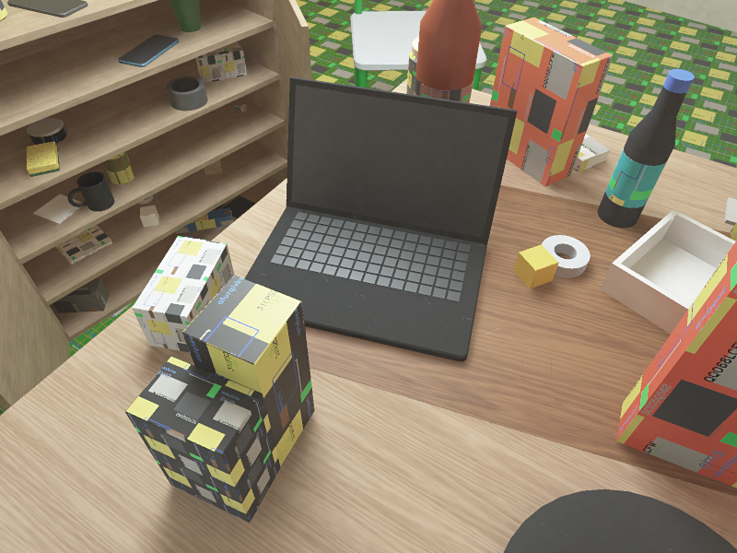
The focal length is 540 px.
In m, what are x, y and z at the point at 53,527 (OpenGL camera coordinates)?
(-0.303, -0.242, -0.523)

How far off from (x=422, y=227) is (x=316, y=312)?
8.44 inches

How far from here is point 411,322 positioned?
68.4 centimetres

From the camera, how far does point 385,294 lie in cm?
71.5

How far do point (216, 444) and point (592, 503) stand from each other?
0.37 m

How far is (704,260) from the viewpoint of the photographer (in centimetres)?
77.8

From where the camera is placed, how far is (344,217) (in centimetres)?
81.8

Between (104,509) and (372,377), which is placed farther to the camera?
(372,377)

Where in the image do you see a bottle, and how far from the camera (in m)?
(645, 155), 0.738 m

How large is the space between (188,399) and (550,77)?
67.2 centimetres

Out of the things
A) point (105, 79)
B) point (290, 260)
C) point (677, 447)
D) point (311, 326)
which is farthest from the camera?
point (105, 79)

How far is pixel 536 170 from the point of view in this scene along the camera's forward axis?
2.945ft

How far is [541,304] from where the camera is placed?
0.72 m

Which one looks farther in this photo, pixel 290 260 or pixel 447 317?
pixel 290 260

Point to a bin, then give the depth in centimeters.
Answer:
(669, 265), 77.1 centimeters

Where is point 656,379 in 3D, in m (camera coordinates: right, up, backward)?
(0.277, -0.099, -0.522)

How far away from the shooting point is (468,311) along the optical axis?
69.7cm

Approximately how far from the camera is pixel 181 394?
1.490 feet

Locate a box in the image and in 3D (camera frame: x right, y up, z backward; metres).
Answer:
(208,436), at (-0.127, -0.127, -0.429)

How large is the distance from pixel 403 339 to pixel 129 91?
4.248ft
